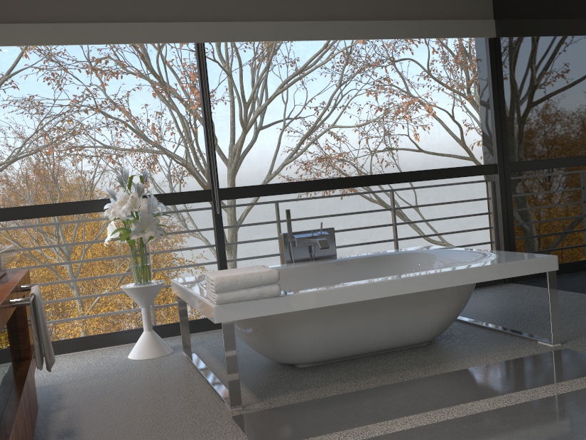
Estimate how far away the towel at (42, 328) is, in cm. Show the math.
Endpoints: (36, 284), (48, 371)
Real size ≈ 38.1 cm
Size in pixels = √((48 − 36)² + (371 − 284)²) = 88 px
Focal length ≈ 630 px
Depth = focal length × real size / size in pixels = 630 × 38.1 / 88 = 272.8 cm
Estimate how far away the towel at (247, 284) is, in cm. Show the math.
Endpoints: (205, 288), (279, 278)
Real size ≈ 36.4 cm
Size in pixels = √((279 − 205)² + (288 − 278)²) = 75 px
Depth = focal length × real size / size in pixels = 630 × 36.4 / 75 = 305.8 cm
